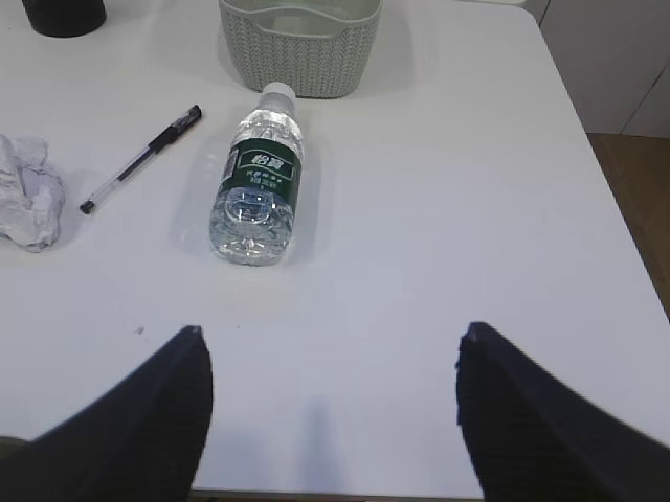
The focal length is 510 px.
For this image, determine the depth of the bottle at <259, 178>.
37.2 cm
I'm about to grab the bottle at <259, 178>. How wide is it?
5.8 cm
